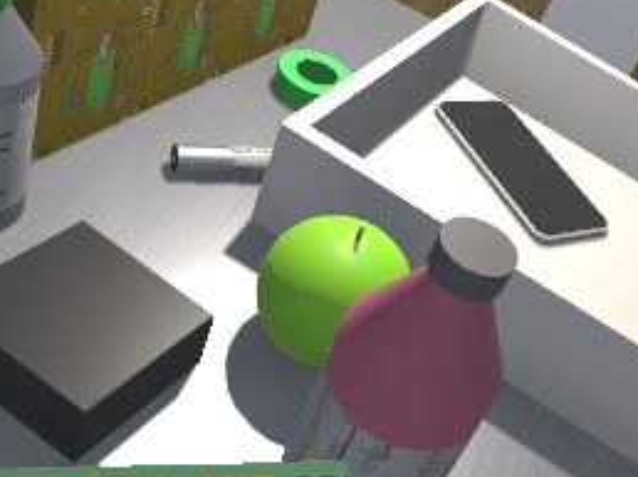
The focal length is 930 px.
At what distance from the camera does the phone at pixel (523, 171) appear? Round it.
69 cm
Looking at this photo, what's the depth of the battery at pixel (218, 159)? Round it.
60 cm
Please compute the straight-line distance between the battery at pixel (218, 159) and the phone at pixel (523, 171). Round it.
24 cm
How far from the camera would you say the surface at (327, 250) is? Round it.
47 cm
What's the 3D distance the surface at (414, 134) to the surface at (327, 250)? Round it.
25 cm
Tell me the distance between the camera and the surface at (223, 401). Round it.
48 cm
